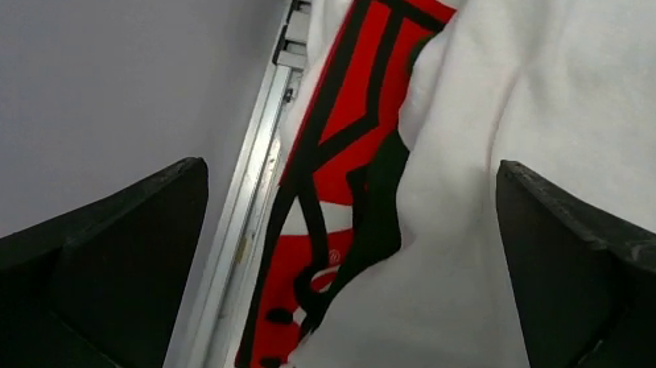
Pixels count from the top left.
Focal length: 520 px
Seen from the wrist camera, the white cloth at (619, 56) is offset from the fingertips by eight centimetres to the right.
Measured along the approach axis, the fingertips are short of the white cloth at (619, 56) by three centimetres.
